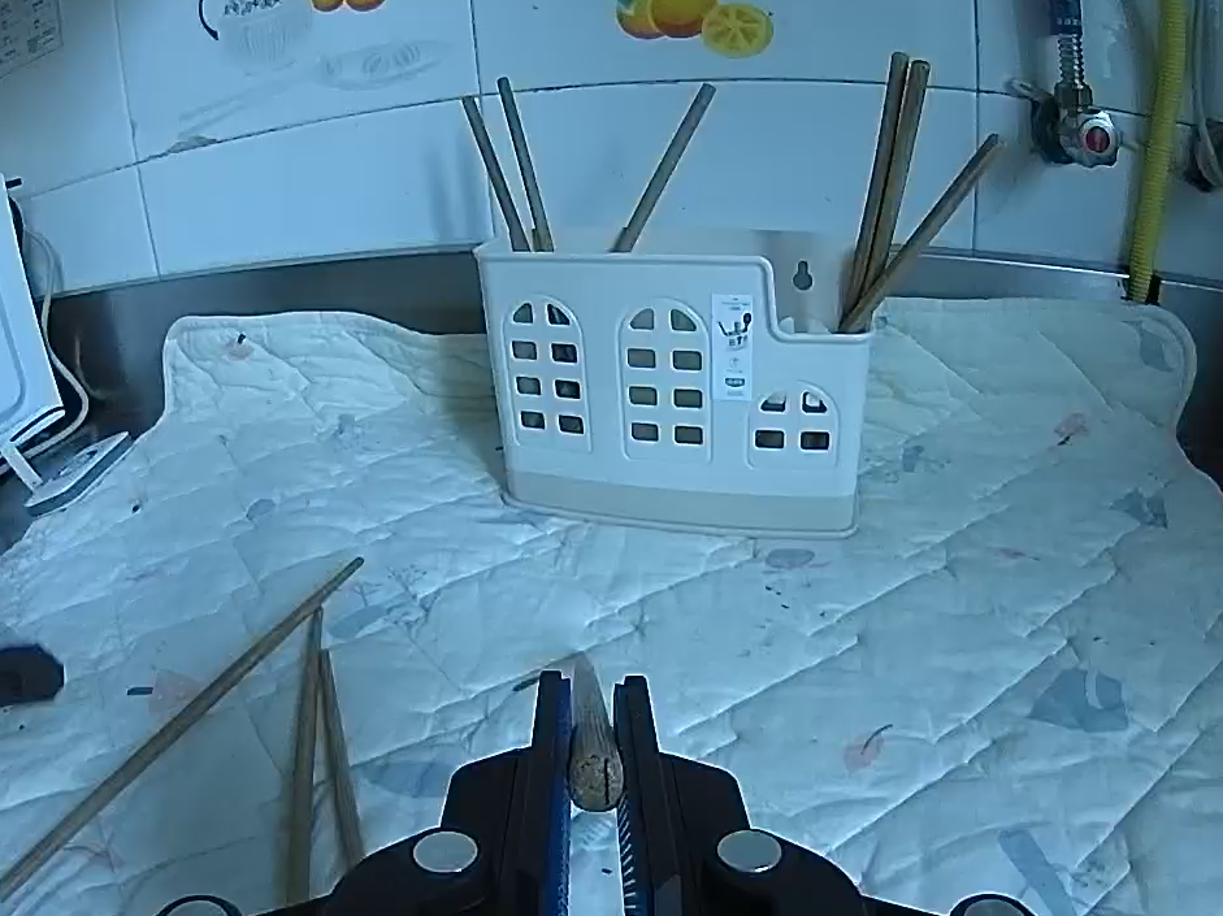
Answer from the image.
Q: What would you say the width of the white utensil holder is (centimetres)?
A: 18.4
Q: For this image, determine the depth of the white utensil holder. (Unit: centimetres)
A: 38.0
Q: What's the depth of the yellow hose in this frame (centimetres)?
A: 33.5
